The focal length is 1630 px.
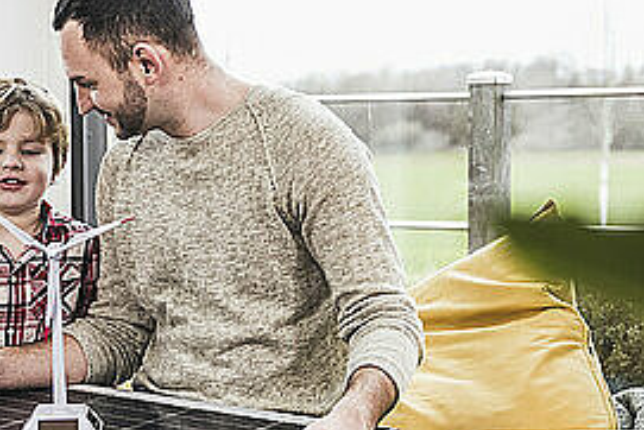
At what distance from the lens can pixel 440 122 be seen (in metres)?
3.66

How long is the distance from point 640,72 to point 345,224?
1.27 m

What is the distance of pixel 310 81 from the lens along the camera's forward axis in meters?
3.84

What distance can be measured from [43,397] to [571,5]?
156 centimetres

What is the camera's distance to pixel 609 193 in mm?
3321

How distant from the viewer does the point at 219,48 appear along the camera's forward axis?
397 centimetres

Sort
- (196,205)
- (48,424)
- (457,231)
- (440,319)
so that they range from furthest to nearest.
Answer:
(457,231) > (440,319) > (196,205) > (48,424)

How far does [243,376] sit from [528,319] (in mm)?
734

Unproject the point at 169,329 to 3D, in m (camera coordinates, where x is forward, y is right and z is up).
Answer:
(2.53, -0.24, -0.18)

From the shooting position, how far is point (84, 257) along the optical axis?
286cm

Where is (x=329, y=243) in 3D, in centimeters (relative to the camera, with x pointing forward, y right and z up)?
(233, 1, -4)

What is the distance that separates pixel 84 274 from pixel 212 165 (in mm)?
495

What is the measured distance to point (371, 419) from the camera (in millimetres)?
2076

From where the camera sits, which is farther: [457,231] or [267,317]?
[457,231]

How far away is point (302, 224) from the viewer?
7.82ft

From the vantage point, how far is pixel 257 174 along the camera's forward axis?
7.91 ft

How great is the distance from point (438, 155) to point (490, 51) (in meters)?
0.27

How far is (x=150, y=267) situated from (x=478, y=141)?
1254 mm

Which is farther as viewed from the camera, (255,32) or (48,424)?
(255,32)

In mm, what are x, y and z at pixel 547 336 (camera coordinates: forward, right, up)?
(2935, 402, -216)

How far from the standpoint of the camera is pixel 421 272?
3.70 metres

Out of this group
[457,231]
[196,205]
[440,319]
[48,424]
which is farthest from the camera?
[457,231]

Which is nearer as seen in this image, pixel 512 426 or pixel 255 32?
pixel 512 426
